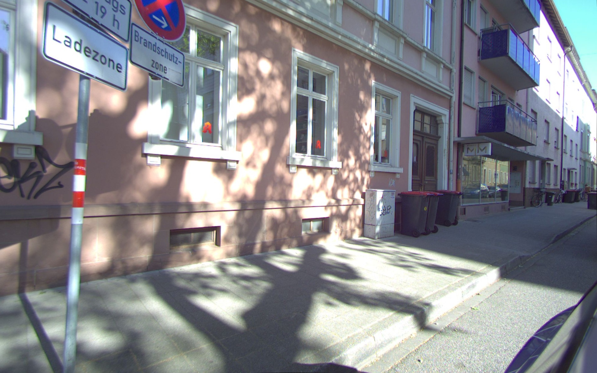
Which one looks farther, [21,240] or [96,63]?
[21,240]

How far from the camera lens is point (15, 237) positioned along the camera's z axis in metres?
3.18

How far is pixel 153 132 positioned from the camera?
4.18m

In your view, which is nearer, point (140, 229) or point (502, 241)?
point (140, 229)

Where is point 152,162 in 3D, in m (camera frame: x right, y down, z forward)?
(-1.92, -0.27, 4.17)

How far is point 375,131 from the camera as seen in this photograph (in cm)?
868

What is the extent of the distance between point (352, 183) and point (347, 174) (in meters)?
0.26

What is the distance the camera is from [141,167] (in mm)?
4096

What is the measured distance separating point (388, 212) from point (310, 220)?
82.1 inches

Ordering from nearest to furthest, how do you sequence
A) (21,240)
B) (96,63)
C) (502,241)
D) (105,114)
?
(96,63), (21,240), (105,114), (502,241)

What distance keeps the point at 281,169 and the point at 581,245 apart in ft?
26.0

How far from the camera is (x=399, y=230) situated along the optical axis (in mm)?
7989

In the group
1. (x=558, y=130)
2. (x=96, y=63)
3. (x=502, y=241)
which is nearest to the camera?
(x=96, y=63)

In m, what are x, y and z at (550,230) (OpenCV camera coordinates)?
(7.44, 1.33, 8.97)

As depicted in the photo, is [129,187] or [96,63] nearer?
[96,63]

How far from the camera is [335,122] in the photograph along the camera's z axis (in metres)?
6.54

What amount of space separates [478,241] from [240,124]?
241 inches

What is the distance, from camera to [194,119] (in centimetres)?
474

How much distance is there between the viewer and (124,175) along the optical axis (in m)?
3.97

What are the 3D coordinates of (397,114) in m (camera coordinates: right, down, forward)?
(2.76, -1.76, 8.25)

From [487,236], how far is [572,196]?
24.9 m

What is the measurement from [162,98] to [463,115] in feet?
33.5

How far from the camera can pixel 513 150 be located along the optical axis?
44.4 feet
